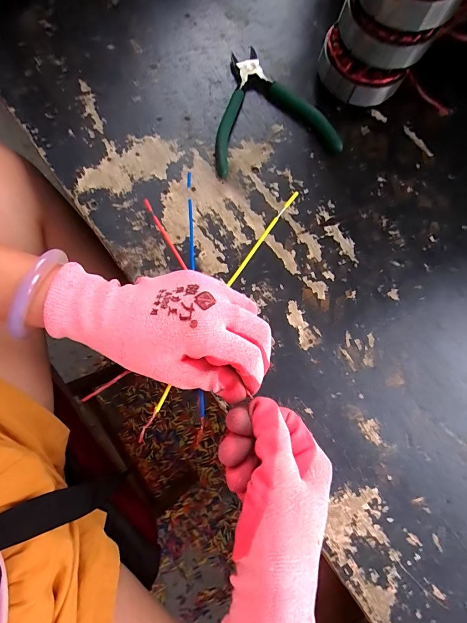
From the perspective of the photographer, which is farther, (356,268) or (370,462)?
(356,268)

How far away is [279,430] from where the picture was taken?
21.0cm

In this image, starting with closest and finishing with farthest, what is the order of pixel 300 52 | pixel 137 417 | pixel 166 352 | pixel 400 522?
pixel 166 352 < pixel 400 522 < pixel 300 52 < pixel 137 417

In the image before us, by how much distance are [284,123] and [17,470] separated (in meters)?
0.442

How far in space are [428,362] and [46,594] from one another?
15.67 inches

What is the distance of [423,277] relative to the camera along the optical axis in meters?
0.335

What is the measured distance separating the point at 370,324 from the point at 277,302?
8.9cm

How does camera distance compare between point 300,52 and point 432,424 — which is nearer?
point 432,424

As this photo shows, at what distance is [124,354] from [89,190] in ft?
0.637

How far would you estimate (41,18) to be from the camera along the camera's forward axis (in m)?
0.375

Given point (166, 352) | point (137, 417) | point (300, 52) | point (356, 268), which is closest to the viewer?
point (166, 352)

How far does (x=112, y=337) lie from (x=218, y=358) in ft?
0.228

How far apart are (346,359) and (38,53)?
44.7 cm

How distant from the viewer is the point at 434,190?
365 mm

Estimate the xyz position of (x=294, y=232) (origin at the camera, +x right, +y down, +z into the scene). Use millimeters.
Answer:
(59, -76, 338)

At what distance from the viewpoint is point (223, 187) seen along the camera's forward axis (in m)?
0.342

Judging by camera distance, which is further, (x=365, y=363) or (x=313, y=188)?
(x=313, y=188)

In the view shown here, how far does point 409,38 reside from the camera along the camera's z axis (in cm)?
31.2

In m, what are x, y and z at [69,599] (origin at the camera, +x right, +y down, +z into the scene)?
(-0.154, 0.271, 0.288)

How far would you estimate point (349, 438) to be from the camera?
0.289m

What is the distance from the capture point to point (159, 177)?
1.108 feet

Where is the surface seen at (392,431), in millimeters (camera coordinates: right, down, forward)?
(138, 106, 294)

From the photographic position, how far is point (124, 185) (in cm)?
33.1
